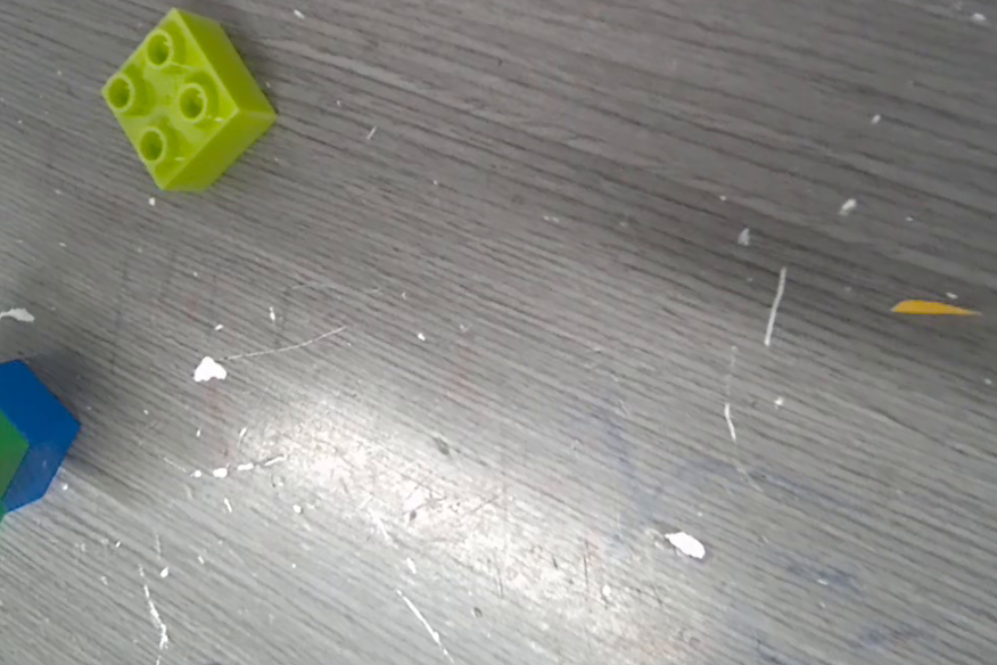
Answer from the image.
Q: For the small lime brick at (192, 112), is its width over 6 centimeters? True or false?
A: False.
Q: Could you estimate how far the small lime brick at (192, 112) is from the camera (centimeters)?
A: Roughly 20 centimeters.
